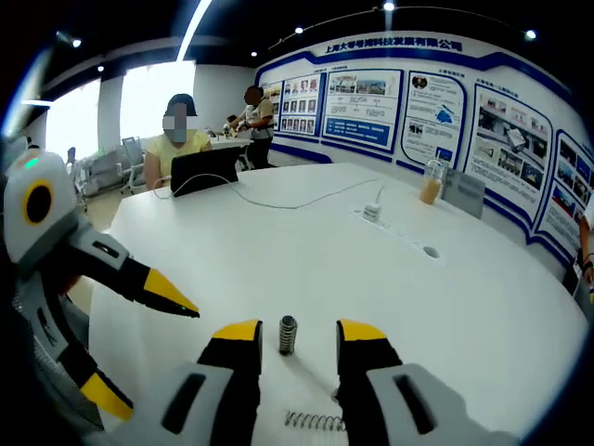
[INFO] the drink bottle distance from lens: 602 mm.
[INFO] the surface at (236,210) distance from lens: 434 mm.
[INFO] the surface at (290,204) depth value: 481 mm.
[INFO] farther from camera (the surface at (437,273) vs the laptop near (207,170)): The laptop near (207,170).
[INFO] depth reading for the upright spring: 145 mm.
